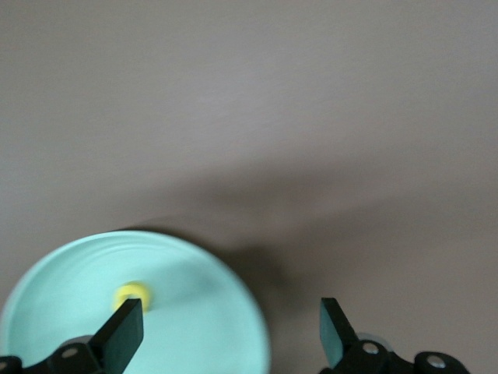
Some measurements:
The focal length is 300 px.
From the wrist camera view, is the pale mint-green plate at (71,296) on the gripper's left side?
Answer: Yes
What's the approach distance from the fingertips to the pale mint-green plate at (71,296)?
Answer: About 0.070 m
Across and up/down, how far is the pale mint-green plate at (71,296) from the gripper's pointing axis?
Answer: 0.133 m left, 0.028 m down
